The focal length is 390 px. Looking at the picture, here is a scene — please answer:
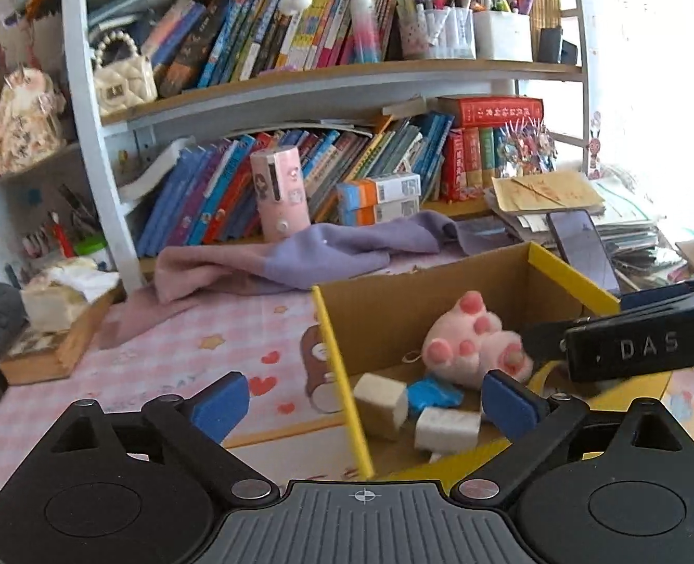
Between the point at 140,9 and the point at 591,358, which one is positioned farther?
the point at 140,9

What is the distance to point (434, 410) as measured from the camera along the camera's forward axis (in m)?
0.314

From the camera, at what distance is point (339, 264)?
1.935 feet

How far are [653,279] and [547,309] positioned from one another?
0.739 ft

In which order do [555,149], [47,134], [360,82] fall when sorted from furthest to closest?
[555,149], [360,82], [47,134]

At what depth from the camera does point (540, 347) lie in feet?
0.540

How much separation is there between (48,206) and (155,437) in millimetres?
1054

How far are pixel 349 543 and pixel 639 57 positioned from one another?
149.9 cm

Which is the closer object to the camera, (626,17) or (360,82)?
(360,82)

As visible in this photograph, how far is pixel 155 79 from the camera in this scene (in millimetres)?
565

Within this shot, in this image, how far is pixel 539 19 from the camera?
58.6cm

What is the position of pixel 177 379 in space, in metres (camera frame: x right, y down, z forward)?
(-0.211, 0.120, 0.441)

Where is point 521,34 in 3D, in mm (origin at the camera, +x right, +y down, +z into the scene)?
(314, -457, 556)

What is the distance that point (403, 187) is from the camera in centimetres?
68.7

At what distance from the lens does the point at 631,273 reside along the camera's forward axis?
462 millimetres

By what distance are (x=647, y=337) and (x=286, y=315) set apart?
0.485 metres

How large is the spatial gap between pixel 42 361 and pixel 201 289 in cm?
30.2

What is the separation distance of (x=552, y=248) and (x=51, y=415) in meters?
0.772

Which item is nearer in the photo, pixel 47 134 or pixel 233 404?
pixel 233 404

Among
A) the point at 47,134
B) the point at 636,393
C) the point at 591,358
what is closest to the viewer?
the point at 591,358

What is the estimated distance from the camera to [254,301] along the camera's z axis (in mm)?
588

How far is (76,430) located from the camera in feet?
0.244

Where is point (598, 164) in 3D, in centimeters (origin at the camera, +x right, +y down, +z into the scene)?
(53.9, -25.5, 68.5)
